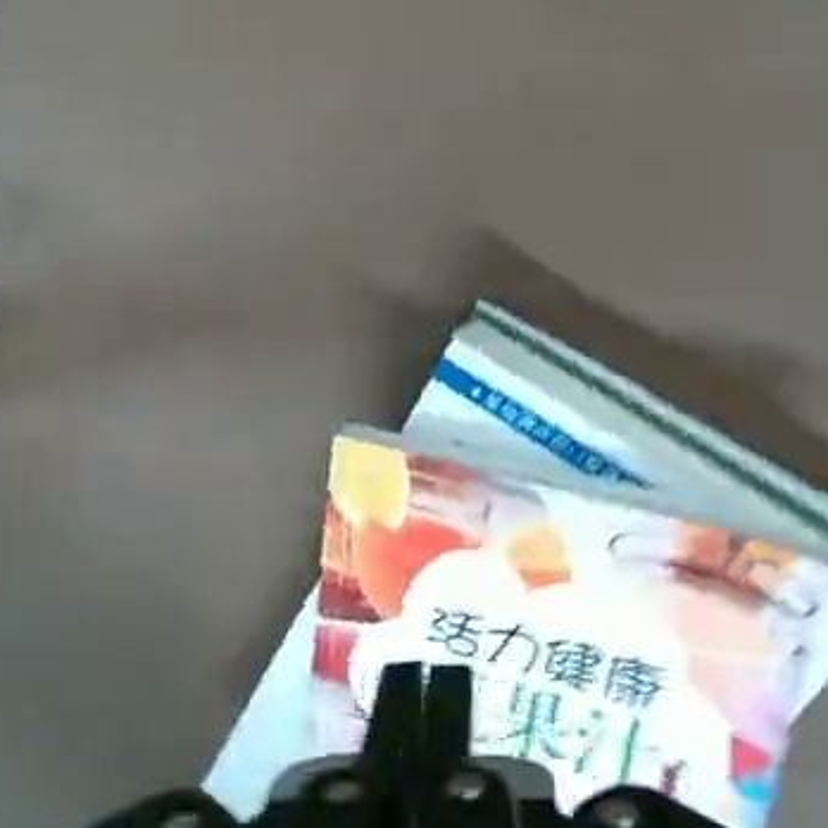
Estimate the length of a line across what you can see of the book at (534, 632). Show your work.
Real size ~ 16.9 cm
Edge pixels: (322, 582), (794, 694)
Apparent size = sqrt((794 - 322)**2 + (694 - 582)**2) = 485 px
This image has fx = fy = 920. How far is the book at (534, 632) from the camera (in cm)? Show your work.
Distance = focal length * real size / apparent size = 920 * 16.9 / 485 = 32.1 cm
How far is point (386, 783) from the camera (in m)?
0.12
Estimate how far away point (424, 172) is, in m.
0.35
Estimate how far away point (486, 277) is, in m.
0.36
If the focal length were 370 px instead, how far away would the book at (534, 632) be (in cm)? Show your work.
Distance = focal length * real size / apparent size = 370 * 16.9 / 485 = 12.9 cm
